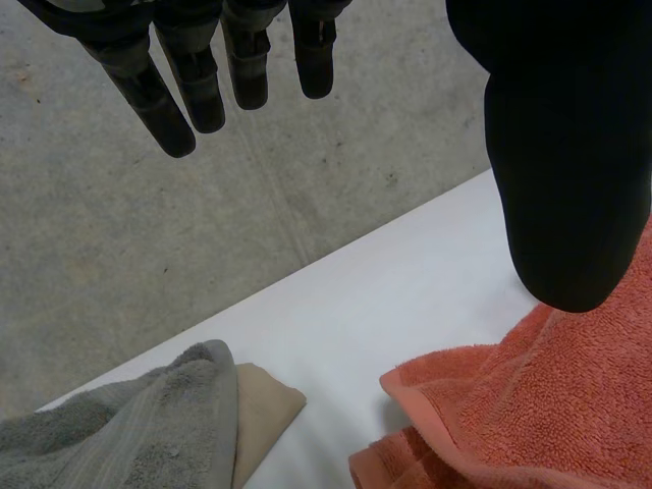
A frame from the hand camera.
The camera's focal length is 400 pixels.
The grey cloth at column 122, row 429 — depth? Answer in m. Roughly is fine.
0.31 m.
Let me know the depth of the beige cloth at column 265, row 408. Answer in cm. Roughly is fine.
34 cm.
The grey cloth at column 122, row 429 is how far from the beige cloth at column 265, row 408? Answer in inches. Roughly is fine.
4 in.
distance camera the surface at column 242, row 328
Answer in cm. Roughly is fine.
55 cm.
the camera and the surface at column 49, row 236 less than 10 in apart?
No.
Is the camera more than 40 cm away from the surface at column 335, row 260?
Yes.
